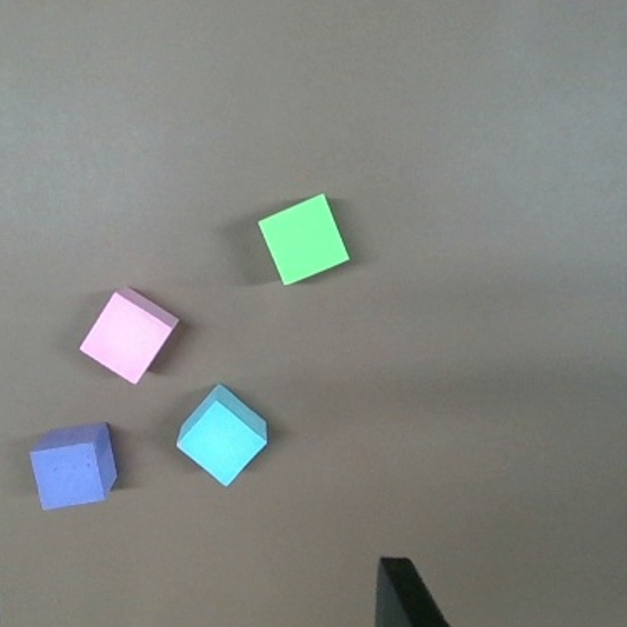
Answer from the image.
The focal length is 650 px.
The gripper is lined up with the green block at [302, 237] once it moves 7.3 cm to the right and 12.0 cm up.
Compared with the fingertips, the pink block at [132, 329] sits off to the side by 7.6 cm to the left.
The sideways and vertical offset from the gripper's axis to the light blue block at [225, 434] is 0.7 cm to the right and 5.6 cm down.
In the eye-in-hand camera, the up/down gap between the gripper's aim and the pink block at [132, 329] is 4.0 cm up.
